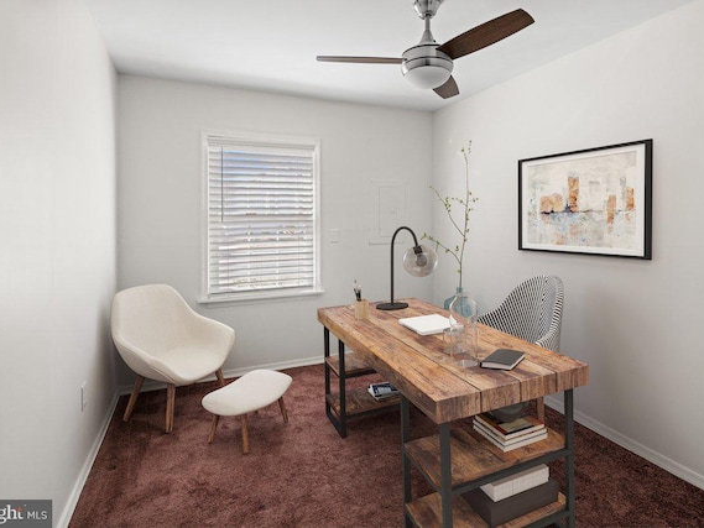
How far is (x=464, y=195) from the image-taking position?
3.91 meters

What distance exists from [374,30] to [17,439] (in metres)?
2.64

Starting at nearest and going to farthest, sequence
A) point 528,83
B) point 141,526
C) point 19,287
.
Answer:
point 19,287 → point 141,526 → point 528,83

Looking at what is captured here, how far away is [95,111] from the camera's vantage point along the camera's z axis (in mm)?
2542

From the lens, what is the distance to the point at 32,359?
5.06 ft

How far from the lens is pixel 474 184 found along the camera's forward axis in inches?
149

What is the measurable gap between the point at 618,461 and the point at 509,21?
2400mm

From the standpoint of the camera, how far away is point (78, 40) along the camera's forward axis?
7.19 feet

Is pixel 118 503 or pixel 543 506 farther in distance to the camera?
pixel 118 503

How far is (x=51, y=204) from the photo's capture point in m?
1.76

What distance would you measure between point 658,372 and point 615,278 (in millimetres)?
591

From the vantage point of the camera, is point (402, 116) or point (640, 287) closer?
point (640, 287)

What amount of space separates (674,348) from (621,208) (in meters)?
0.86

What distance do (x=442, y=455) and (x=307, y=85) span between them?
3099mm

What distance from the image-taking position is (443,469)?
4.80 ft

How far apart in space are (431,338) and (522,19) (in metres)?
1.46

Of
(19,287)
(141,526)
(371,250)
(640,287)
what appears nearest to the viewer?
(19,287)

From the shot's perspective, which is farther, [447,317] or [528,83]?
[528,83]

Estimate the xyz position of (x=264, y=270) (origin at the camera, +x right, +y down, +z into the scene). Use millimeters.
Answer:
(-812, 57, 3811)

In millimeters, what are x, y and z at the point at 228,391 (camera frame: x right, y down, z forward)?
(-754, 780, 2514)

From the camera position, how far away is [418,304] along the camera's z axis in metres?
2.90

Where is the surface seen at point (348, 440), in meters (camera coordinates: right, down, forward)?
(-0.02, 1.11, 2.56)

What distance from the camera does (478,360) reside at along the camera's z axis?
5.74 ft
